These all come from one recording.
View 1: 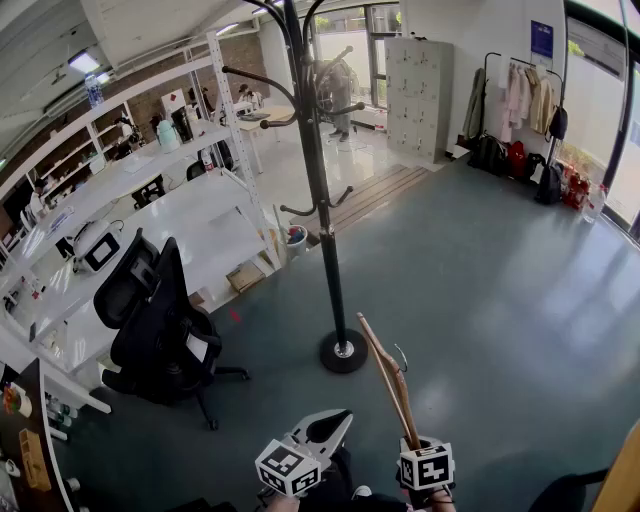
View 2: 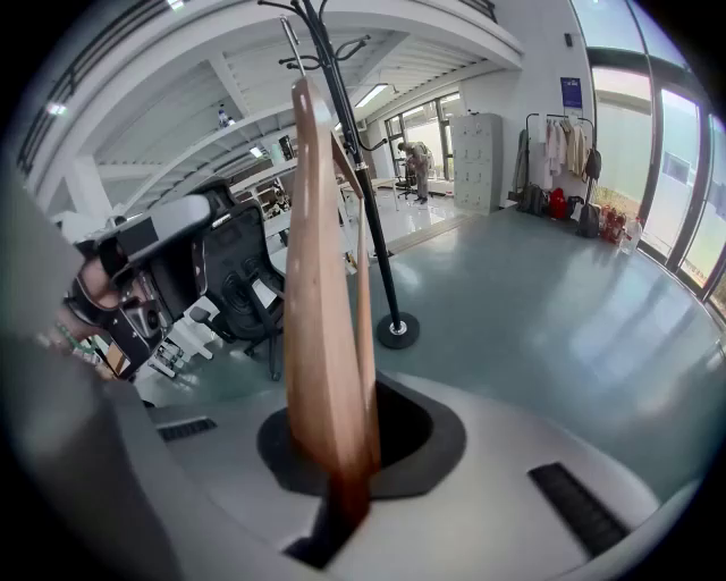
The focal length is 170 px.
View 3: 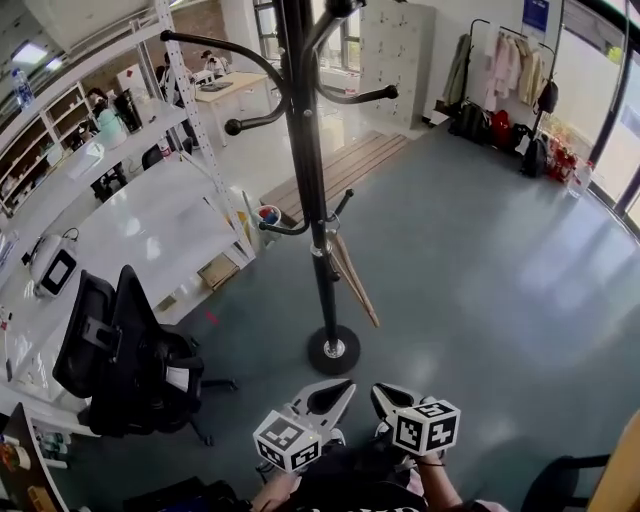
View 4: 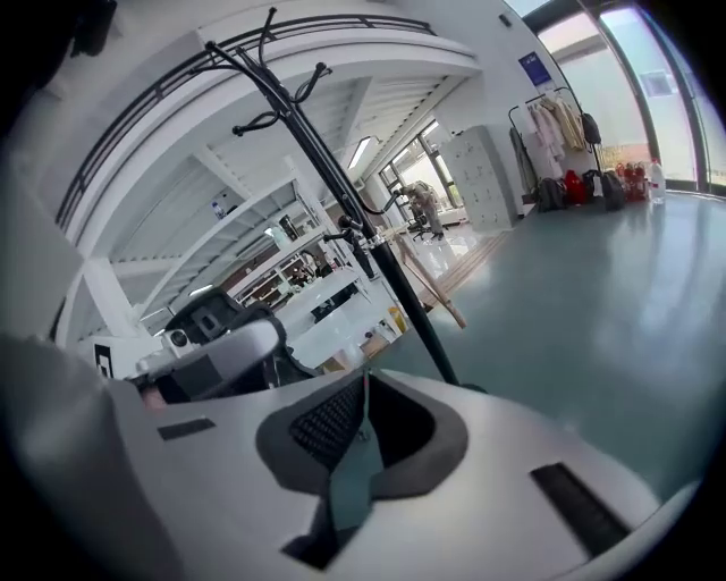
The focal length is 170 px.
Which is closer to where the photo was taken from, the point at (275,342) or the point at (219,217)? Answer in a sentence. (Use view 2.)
For the point at (275,342) versus the point at (219,217), closer to the camera is the point at (219,217).
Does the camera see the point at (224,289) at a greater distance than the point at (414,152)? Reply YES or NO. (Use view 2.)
NO
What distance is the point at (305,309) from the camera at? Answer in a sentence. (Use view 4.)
From the look of it, the point at (305,309) is 1277mm from the camera.
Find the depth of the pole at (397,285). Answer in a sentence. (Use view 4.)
The distance from the camera to the pole at (397,285) is 447mm.
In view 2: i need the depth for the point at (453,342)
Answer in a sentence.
Along the camera's viewing axis, the point at (453,342) is 995mm out.
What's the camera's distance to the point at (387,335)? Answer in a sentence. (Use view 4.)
The range from the camera to the point at (387,335) is 1653mm.
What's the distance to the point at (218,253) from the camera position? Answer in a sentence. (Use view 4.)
Seen from the camera, the point at (218,253) lies at a depth of 1423mm.
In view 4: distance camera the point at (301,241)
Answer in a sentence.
The camera's distance to the point at (301,241) comes out to 1116mm.
